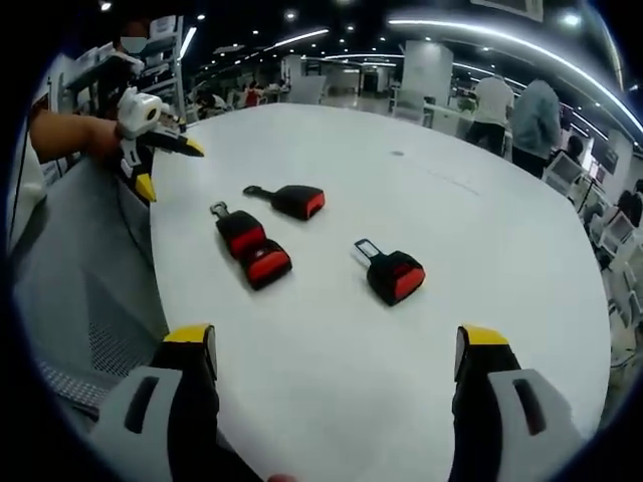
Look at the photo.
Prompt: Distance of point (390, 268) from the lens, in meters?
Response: Roughly 0.22 meters.

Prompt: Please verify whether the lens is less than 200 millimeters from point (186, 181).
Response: No.

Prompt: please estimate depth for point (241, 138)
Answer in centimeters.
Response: I'd say 72 centimeters.

